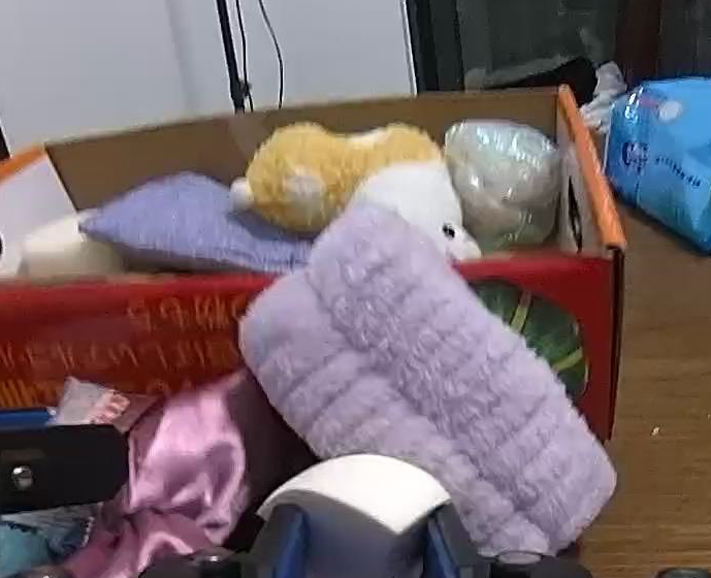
How far off is the fluffy lilac cloth at (424,383) from whoever took this picture?
(1) 17 cm
(2) 30 cm
1
does the spot at (301,299) sit further than 10 cm away from the lens
(1) No
(2) Yes
2
Between the white soft block at (362,517) and the spot at (23,387), how much farther out is the latter?
(1) 24 cm
(2) 13 cm
2
Which of the spot at (54,19) and the spot at (297,455) is at the front, depth-wise?
(1) the spot at (297,455)
(2) the spot at (54,19)
1
